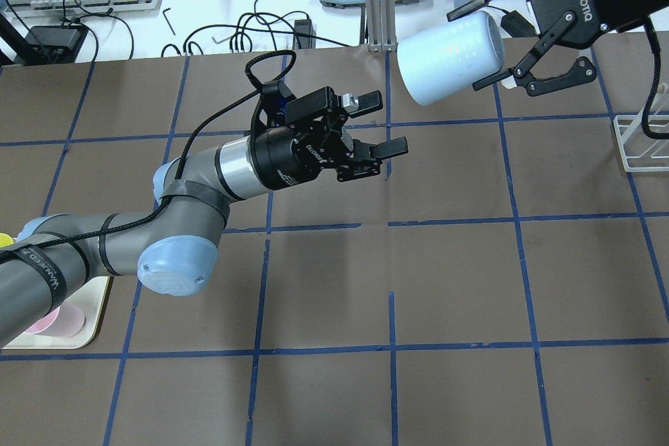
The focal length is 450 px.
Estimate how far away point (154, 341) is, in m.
0.811
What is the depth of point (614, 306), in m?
0.797
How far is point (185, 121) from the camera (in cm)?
102.7
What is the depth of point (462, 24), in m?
0.405
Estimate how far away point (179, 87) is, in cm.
105.8
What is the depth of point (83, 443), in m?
0.746
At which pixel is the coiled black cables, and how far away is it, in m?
(296, 24), 1.211 m
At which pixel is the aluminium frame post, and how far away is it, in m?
(381, 14), 0.972 m
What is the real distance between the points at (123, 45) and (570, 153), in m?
1.196
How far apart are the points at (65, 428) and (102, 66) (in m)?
0.829
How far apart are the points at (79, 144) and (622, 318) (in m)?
1.169
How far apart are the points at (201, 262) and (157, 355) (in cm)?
40.6
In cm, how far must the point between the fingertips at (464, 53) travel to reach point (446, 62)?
3.2
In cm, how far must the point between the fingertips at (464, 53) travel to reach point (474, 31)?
3.8
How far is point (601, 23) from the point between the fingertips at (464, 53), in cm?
12.0
